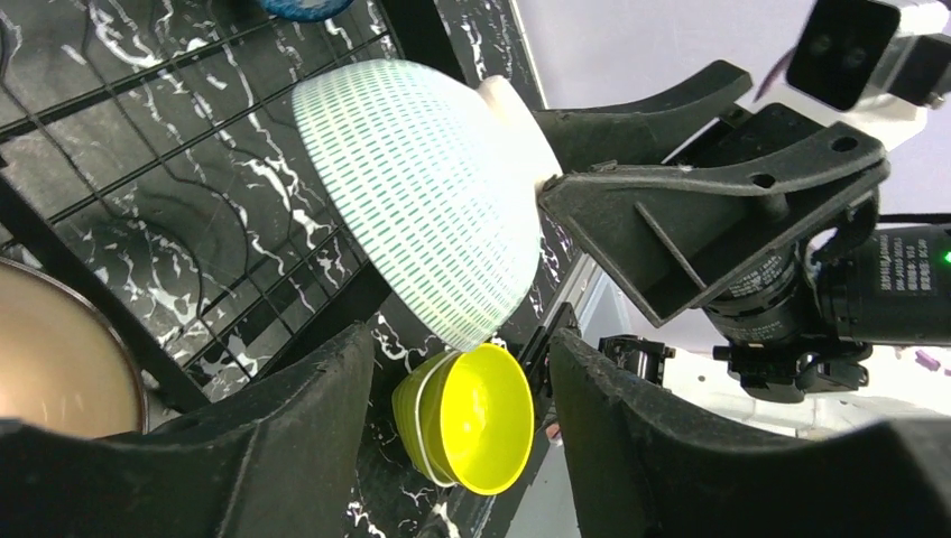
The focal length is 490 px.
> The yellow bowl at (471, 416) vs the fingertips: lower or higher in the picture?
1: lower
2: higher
1
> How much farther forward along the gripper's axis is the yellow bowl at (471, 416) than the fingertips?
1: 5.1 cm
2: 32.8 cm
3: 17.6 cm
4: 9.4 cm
4
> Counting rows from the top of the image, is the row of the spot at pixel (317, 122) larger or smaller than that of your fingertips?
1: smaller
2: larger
1
